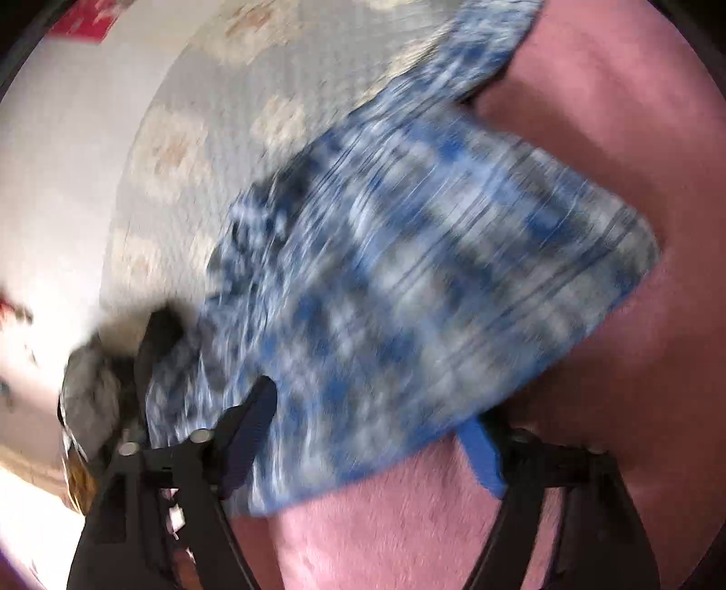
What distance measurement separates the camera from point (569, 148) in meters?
0.090

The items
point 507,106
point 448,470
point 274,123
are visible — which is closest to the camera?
point 448,470

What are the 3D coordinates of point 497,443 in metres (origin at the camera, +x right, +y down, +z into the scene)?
(0.039, 0.040, 0.068)

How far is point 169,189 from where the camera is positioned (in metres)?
0.436

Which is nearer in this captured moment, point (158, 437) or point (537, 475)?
point (537, 475)

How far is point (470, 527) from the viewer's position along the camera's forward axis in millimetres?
74

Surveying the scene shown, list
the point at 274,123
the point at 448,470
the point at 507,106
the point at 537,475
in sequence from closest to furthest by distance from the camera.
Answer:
the point at 537,475 → the point at 448,470 → the point at 507,106 → the point at 274,123

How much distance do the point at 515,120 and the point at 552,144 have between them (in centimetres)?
3.3

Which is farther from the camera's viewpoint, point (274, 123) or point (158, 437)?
point (158, 437)

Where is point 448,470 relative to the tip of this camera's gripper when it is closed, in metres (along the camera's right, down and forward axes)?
(0.033, 0.029, -0.035)

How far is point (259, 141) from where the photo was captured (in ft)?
1.303

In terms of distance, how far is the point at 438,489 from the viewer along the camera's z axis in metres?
0.093

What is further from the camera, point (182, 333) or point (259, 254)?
point (182, 333)

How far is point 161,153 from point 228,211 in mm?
209

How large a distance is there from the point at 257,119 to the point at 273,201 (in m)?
0.176

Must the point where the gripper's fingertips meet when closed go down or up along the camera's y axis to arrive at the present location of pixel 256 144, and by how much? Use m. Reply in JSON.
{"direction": "up", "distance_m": 0.314}

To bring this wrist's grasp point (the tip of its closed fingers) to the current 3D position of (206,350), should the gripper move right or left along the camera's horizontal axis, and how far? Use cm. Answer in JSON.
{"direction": "left", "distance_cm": 28.3}

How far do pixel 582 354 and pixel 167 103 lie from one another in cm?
65.6

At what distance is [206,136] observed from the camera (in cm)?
38.5

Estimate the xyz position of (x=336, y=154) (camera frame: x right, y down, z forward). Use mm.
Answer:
(-36, -206, 344)

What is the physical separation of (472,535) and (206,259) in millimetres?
606

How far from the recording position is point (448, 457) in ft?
0.320

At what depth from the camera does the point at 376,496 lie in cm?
11.1

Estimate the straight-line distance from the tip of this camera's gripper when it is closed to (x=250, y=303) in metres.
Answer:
0.312

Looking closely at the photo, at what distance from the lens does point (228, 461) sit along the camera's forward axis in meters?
0.069

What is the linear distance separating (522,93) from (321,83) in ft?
1.172

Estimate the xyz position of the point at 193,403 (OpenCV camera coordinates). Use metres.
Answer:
(-0.308, 0.178, 0.423)
